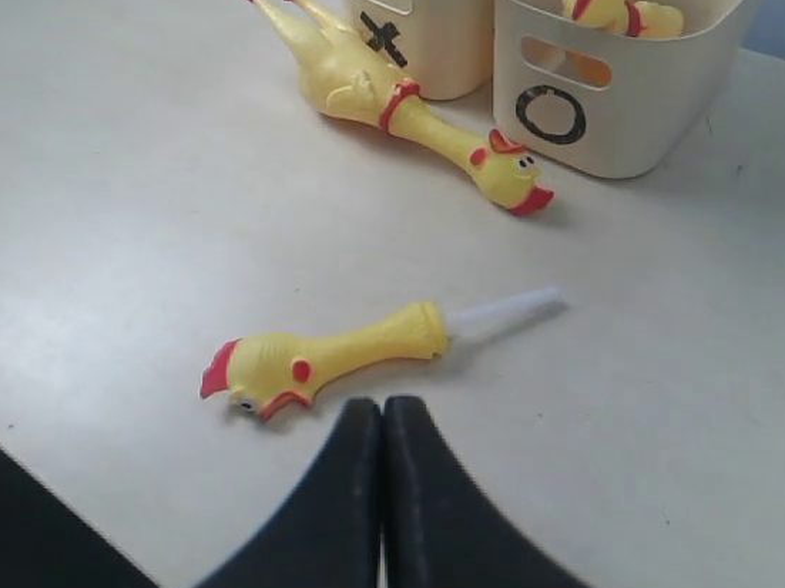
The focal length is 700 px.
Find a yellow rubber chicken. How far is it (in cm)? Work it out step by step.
Position in the image: (348, 83)
Edge pixels: (273, 25), (535, 210)
Size in the image = √((535 − 273)² + (210 − 25)²) = 321 px
Physical size ≈ 29.0 cm
Depth = focal length × physical size ÷ size in the image = 700 × 29.0 ÷ 321 = 63.2 cm
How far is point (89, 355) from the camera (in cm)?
51.8
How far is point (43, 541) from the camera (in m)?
1.08
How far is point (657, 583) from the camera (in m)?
0.40
